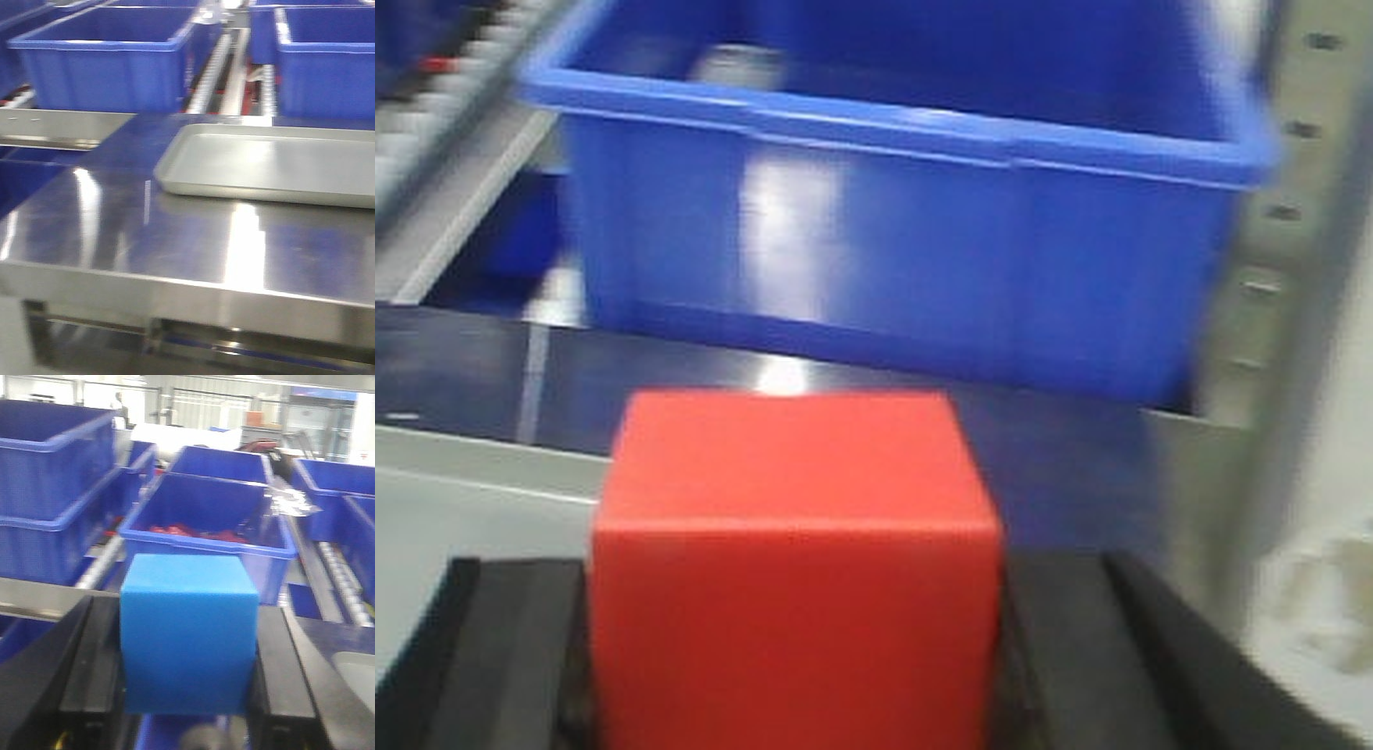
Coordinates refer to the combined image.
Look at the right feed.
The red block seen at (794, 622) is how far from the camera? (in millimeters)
~113 millimeters.
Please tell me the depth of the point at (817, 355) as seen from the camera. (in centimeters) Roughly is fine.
~68 centimeters.
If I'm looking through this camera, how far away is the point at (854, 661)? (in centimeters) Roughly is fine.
~12 centimeters.
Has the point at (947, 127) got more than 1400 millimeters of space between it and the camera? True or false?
False.
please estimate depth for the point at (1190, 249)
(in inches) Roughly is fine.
~24 inches.
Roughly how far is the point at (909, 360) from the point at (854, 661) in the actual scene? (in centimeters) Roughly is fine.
~57 centimeters.
